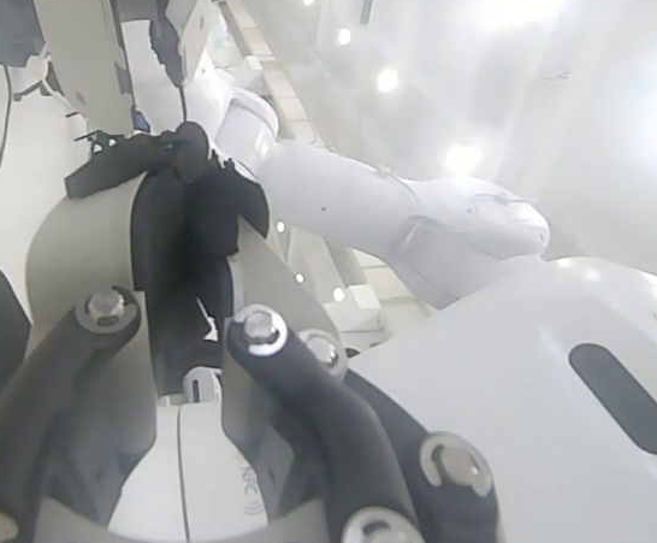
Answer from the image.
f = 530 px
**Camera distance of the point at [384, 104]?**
Approximately 6.239 m

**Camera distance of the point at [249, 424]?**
Approximately 0.091 m

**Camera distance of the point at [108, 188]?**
Approximately 0.117 m

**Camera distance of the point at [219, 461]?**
Approximately 0.353 m

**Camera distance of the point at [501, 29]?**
Approximately 5.009 m

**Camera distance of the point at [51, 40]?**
Approximately 0.156 m

